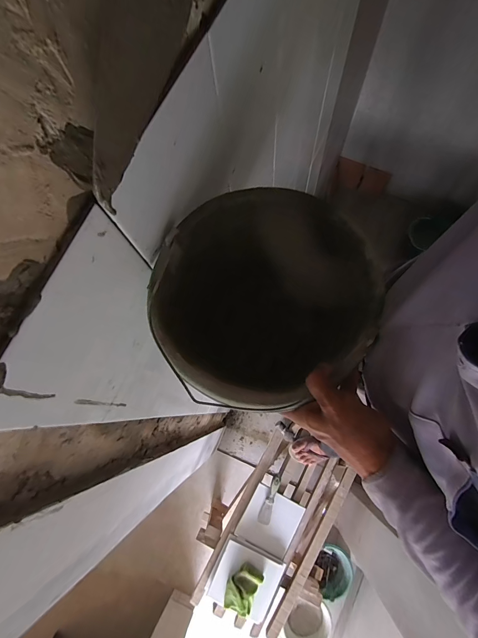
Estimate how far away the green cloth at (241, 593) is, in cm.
109.9
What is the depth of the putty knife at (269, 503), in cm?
117.1
